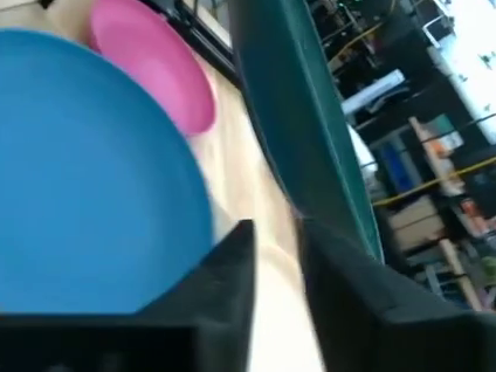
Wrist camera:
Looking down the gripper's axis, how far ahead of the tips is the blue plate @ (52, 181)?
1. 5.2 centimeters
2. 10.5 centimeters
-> 2. 10.5 centimeters
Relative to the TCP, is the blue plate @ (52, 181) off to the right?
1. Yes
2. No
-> 2. No
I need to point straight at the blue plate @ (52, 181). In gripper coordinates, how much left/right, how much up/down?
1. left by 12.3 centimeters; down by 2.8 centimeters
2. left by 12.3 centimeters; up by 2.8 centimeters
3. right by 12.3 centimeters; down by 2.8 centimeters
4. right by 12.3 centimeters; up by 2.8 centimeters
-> 1. left by 12.3 centimeters; down by 2.8 centimeters
